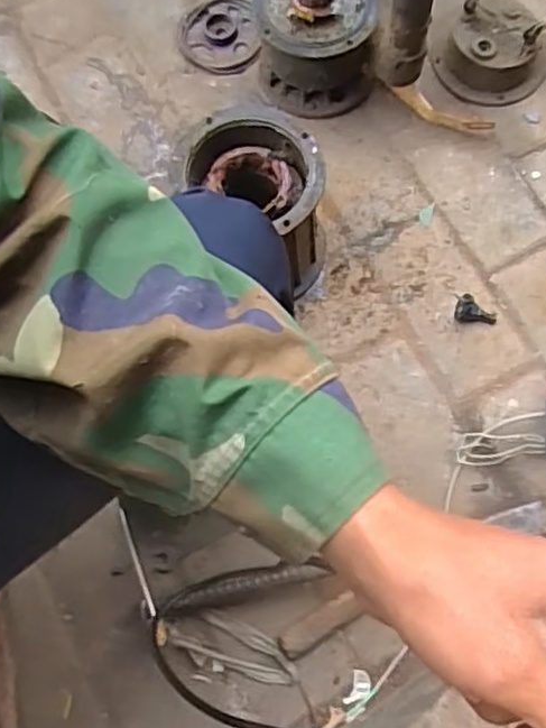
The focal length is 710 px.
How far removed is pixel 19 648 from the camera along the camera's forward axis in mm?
827

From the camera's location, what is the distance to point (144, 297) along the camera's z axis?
308mm

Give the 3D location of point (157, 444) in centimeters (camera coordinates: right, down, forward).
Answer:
(-5.1, 3.5, 32.6)

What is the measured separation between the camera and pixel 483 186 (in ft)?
3.074

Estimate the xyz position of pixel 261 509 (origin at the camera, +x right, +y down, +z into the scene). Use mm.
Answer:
(-4, 60, 303)

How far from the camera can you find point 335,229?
0.935m

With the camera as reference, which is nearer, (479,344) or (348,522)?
(348,522)

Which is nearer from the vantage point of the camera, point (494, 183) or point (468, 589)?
point (468, 589)

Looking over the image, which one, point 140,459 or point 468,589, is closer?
point 468,589

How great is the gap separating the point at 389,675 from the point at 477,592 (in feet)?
1.908

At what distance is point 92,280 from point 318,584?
0.576 m

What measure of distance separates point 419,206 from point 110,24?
575 millimetres

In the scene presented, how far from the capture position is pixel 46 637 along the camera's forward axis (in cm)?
83.0

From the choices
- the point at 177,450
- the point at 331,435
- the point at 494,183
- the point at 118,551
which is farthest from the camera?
the point at 494,183

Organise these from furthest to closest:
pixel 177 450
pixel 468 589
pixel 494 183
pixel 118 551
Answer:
pixel 494 183 > pixel 118 551 > pixel 177 450 > pixel 468 589

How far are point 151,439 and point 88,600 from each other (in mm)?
580

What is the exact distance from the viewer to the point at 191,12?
3.530ft

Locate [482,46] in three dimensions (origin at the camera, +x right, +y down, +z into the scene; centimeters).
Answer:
(29.0, -43.8, 92.2)

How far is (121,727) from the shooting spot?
792 mm

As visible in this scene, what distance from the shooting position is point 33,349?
0.298 metres

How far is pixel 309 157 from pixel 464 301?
0.939 ft

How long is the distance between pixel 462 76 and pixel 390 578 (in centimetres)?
87.4

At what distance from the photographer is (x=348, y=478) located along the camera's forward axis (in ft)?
0.940
